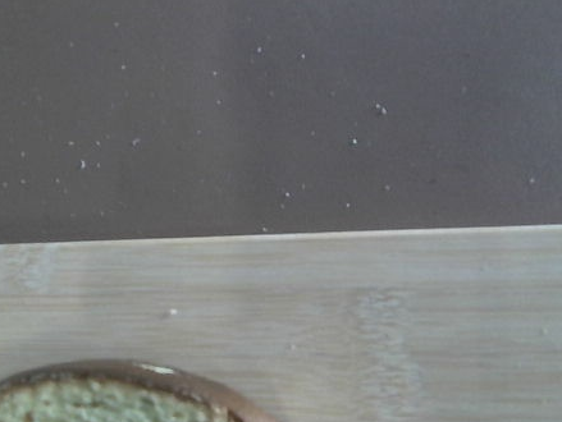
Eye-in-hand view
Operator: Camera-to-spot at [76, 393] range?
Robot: 6.5 in
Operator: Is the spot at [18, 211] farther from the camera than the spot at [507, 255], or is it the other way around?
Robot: the spot at [18, 211]
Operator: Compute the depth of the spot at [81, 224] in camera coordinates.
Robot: 8.2 in
